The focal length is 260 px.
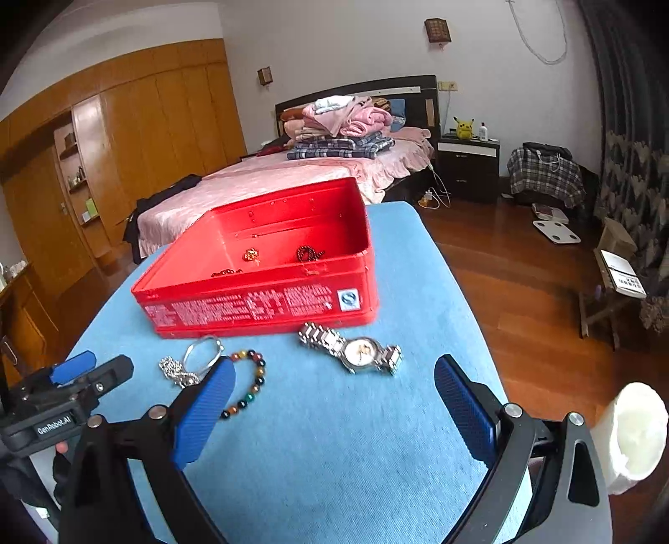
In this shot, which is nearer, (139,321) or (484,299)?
(139,321)

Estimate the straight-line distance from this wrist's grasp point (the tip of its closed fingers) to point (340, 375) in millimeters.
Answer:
58

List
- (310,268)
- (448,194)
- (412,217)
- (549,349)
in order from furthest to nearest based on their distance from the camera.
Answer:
(448,194)
(549,349)
(412,217)
(310,268)

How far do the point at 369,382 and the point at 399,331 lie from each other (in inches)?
2.05

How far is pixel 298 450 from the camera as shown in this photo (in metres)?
0.136

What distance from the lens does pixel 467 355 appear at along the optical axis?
0.556 ft

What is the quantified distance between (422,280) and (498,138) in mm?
2190

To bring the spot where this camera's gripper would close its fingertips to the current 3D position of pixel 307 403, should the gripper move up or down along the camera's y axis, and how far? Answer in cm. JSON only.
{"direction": "down", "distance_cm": 4.5}

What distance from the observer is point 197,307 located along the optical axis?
0.207 metres

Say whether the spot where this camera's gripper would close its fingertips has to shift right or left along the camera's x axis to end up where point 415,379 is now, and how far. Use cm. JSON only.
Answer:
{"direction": "right", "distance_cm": 5.5}

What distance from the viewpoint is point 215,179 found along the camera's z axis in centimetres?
156.7

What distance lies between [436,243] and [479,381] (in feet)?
4.100

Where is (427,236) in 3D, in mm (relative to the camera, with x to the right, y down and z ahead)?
(124, -66, 324)

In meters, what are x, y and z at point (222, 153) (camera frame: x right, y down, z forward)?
(-1.589, -1.862, 3.044)

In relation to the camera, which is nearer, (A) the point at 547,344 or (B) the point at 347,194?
(B) the point at 347,194

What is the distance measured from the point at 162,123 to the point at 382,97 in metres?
2.597

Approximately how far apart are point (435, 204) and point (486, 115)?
98.2 centimetres

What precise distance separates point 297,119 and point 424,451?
202.2 cm

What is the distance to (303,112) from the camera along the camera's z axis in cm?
123.3

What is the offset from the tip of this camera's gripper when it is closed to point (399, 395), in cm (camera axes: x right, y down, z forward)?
(4.2, 3.7, 2.8)

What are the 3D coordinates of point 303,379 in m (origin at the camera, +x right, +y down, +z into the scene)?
(-0.023, 0.069, 0.181)

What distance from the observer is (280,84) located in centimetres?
235.4

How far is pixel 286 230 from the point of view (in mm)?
402

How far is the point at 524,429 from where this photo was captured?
2.01 inches

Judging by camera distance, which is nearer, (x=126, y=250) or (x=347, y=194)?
(x=347, y=194)

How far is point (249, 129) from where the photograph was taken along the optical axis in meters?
3.072

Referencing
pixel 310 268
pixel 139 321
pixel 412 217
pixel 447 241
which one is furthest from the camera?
pixel 447 241
